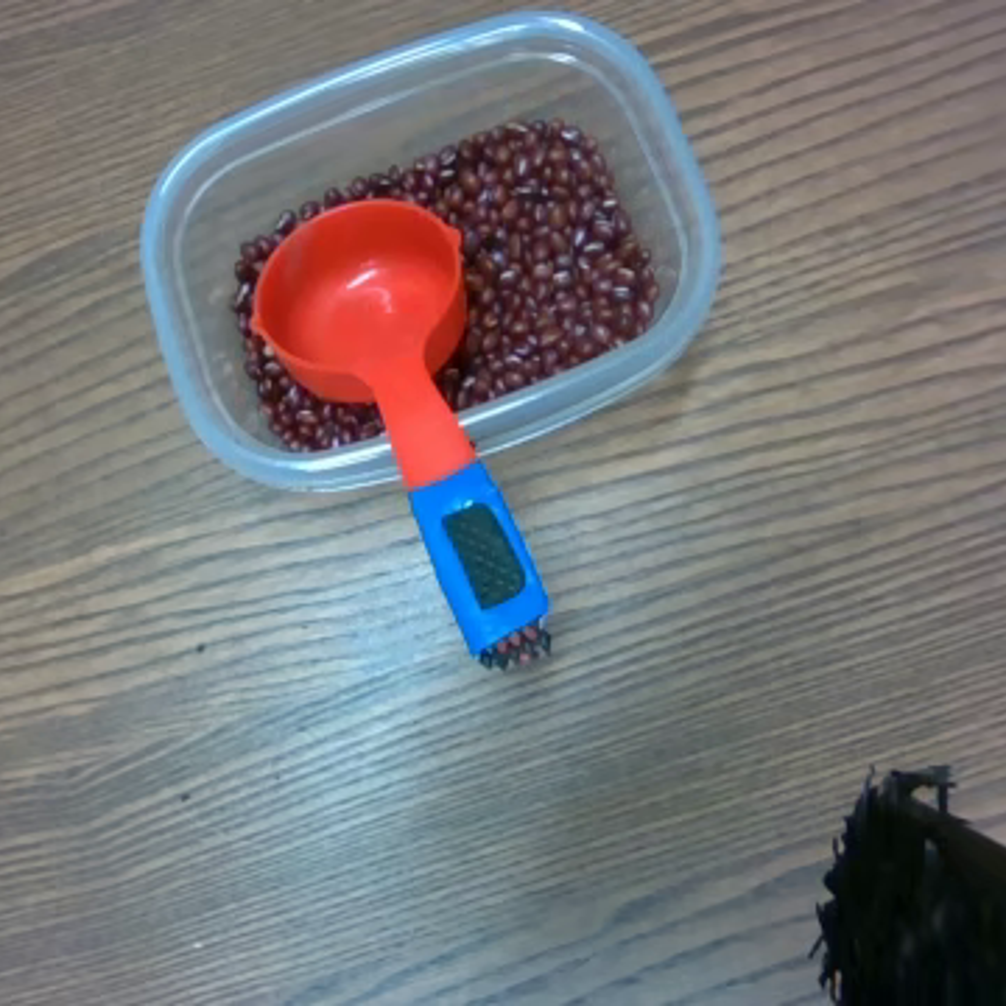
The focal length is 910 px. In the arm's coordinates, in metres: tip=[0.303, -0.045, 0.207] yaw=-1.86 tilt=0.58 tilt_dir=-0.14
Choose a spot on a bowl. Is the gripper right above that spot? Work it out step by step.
Bowl: at (521, 65)
Spot straight below the gripper: (469, 693)
Error right in the image ≈ 0.019 m
Error up in the image ≈ 0.190 m
Image right, in the arm's axes = (cos(yaw), sin(yaw)) = (cos(-1.86), sin(-1.86)) = (-0.285, -0.958)
Image up, in the arm's axes = (-sin(yaw), cos(yaw)) = (0.958, -0.285)
Move = error right × image right + error up × image up = 0.019 × (-0.285, -0.958) + 0.190 × (0.958, -0.285) = (0.177, -0.072) m
New position = tip + move = (0.303, -0.045) + (0.177, -0.072) = (0.480, -0.117) m
Distance to move = √(0.177² + (-0.072)²) = 0.191 m
Lined up (within 0.02 m)? 0.191 ≥ 0.02, so no
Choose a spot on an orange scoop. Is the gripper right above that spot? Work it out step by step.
Orange scoop: at (361, 280)
Spot straight below the gripper: (469, 693)
Error right in the image ≈ -0.033 m
Error up in the image ≈ 0.135 m
Image right, in the arm's axes = (cos(yaw), sin(yaw)) = (cos(-1.86), sin(-1.86)) = (-0.285, -0.958)
Image up, in the arm's axes = (-sin(yaw), cos(yaw)) = (0.958, -0.285)
Move = error right × image right + error up × image up = -0.033 × (-0.285, -0.958) + 0.135 × (0.958, -0.285) = (0.139, -0.007) m
New position = tip + move = (0.303, -0.045) + (0.139, -0.007) = (0.442, -0.052) m
Distance to move = √(0.139² + (-0.007)²) = 0.139 m
Lined up (within 0.02 m)? 0.139 ≥ 0.02, so no
